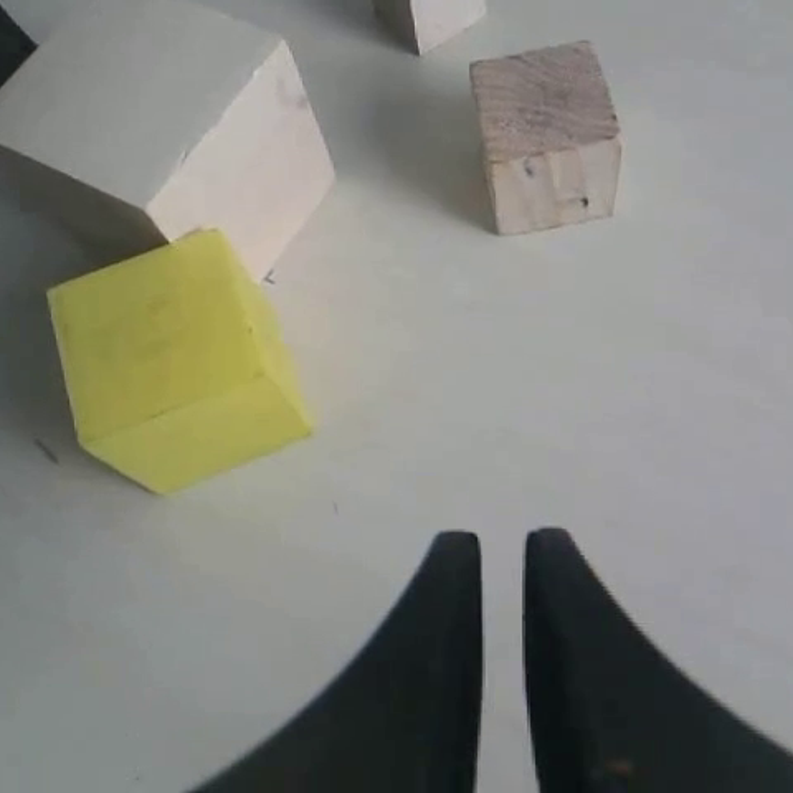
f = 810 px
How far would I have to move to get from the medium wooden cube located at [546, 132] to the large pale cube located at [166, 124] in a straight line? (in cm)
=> approximately 13.1 cm
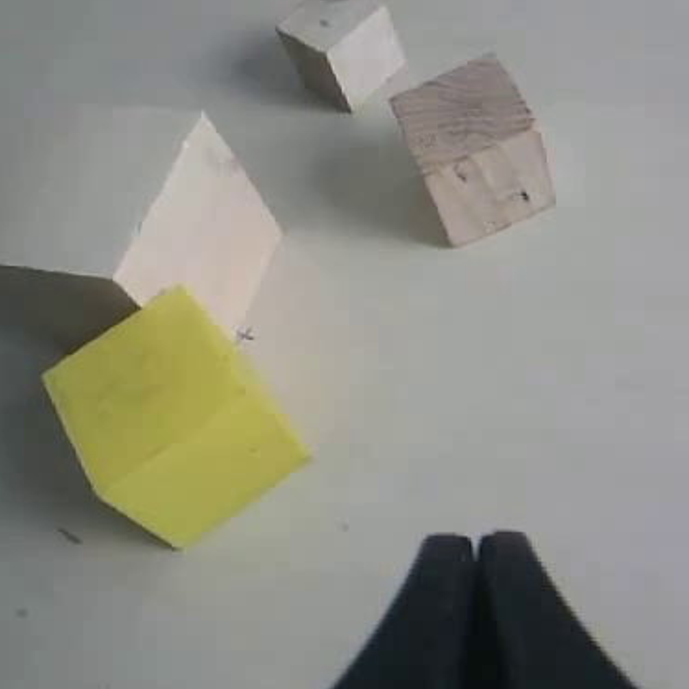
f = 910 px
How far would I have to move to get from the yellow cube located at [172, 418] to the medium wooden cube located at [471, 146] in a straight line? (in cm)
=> approximately 15.0 cm
